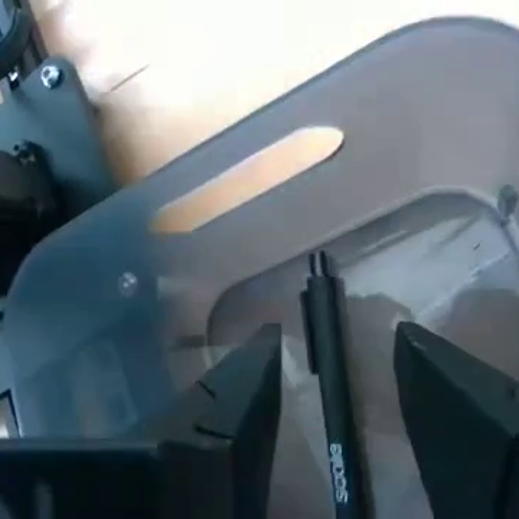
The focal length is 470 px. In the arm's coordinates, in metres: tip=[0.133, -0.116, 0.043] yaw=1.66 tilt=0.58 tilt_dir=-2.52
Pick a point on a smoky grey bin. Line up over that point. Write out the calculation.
Smoky grey bin: at (515, 274)
Where the gripper would land: (371, 340)
Gap right in the picture ≈ 0.048 m
Gap up in the picture ≈ 0.021 m
Picture right, in the arm's axes = (cos(yaw), sin(yaw)) = (cos(1.66), sin(1.66)) = (-0.089, 0.996)
Picture up, in the arm's axes = (-sin(yaw), cos(yaw)) = (-0.996, -0.089)
Move = gap right × picture right + gap up × picture up = 0.048 × (-0.089, 0.996) + 0.021 × (-0.996, -0.089) = (-0.025, 0.046) m
Goal = tip + move = (0.133, -0.116) + (-0.025, 0.046) = (0.108, -0.070) m
Length of the move = √((-0.025)² + 0.046²) = 0.052 m
Lined up already (within 0.02 m)? 0.052 ≥ 0.02, so no
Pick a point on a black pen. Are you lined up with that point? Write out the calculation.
Black pen: at (326, 346)
Where the gripper would land: (371, 340)
Gap right in the picture ≈ -0.013 m
Gap up in the picture ≈ -0.002 m
Picture right, in the arm's axes = (cos(yaw), sin(yaw)) = (cos(1.66), sin(1.66)) = (-0.089, 0.996)
Picture up, in the arm's axes = (-sin(yaw), cos(yaw)) = (-0.996, -0.089)
Move = gap right × picture right + gap up × picture up = -0.013 × (-0.089, 0.996) + (-0.002) × (-0.996, -0.089) = (0.003, -0.013) m
Goal = tip + move = (0.133, -0.116) + (0.003, -0.013) = (0.136, -0.129) m
Length of the move = √(0.003² + (-0.013)²) = 0.013 m
Lined up (within 0.02 m)? 0.013 < 0.02, so yes
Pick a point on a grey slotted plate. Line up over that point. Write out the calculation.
Grey slotted plate: at (257, 173)
Where the gripper would land: (371, 340)
Gap right in the picture ≈ -0.042 m
Gap up in the picture ≈ 0.065 m
Picture right, in the arm's axes = (cos(yaw), sin(yaw)) = (cos(1.66), sin(1.66)) = (-0.089, 0.996)
Picture up, in the arm's axes = (-sin(yaw), cos(yaw)) = (-0.996, -0.089)
Move = gap right × picture right + gap up × picture up = -0.042 × (-0.089, 0.996) + 0.065 × (-0.996, -0.089) = (-0.061, -0.048) m
Goal = tip + move = (0.133, -0.116) + (-0.061, -0.048) = (0.072, -0.164) m
Length of the move = √((-0.061)² + (-0.048)²) = 0.078 m
Lined up already (within 0.02 m)? 0.078 ≥ 0.02, so no
